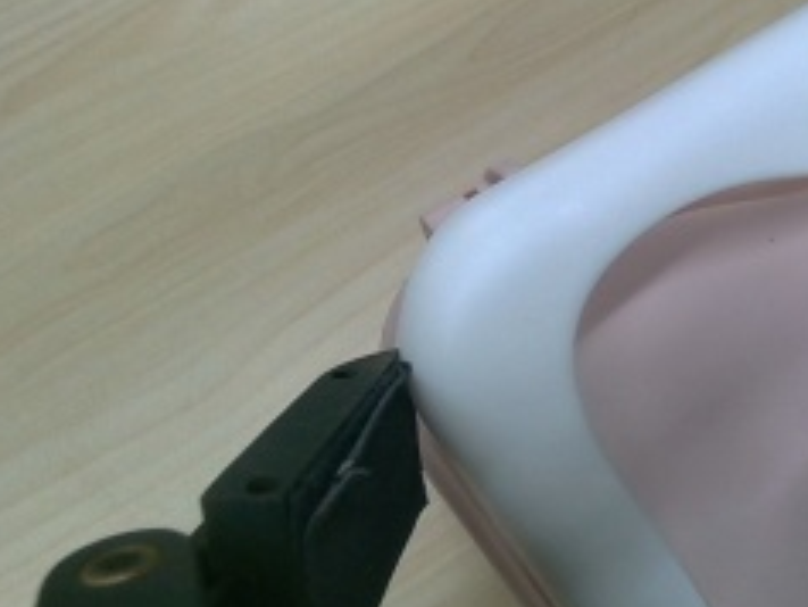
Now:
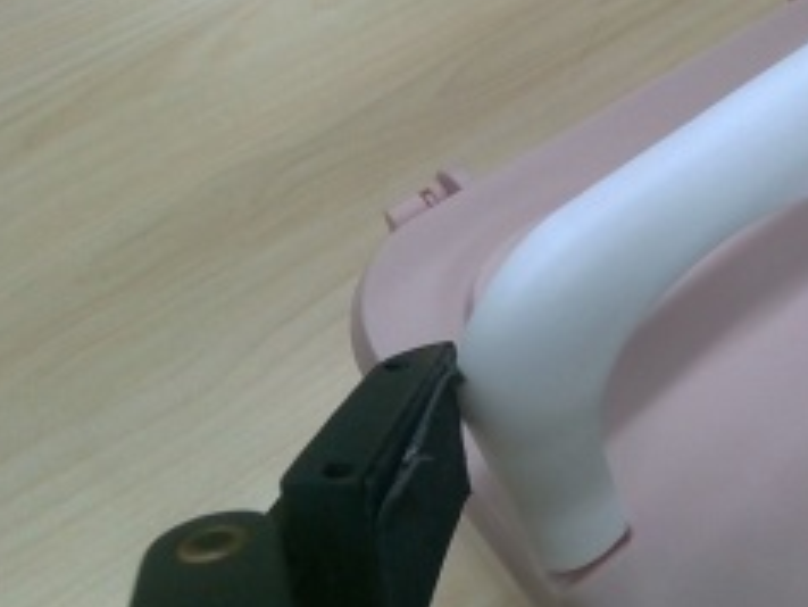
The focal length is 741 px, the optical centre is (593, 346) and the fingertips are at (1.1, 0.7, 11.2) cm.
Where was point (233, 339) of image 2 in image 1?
[239, 336]
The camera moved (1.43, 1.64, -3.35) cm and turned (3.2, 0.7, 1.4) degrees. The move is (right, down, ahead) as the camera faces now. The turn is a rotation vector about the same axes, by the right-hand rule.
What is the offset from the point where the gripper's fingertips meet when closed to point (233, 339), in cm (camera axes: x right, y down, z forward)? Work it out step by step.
Match in image 1: (239, 336)
Lens distortion: small
With the camera's turn undone = (239, 336) rotated by (-3.2, -0.7, -1.4) degrees = (228, 386)
Shift in y = 386 - 339 = 47 px
Pixels from centre = 386 - 346 = 40 px
Depth = (focal length * move down - pixels from centre * move ahead) / shift = (741 * 1.64 - 40 * (-3.35)) / 47 = (1215.24 - (-134)) / 47 = 1349.24 / 47 = 28.7 cm
Right of the camera = (x - centre x) * depth / focal length = (233 - 593) * 28.7 / 741 = -13.9 cm
Down from the camera = (y - centre y) * depth / focal length = (339 - 346) * 28.7 / 741 = -0.3 cm
From the fingertips = (right, down, depth) - fingertips = (-13.9, -0.3, 28.7) - (1.1, 0.7, 11.2) = (-15.0, -1.0, 17.5) cm
Between the fingers? no
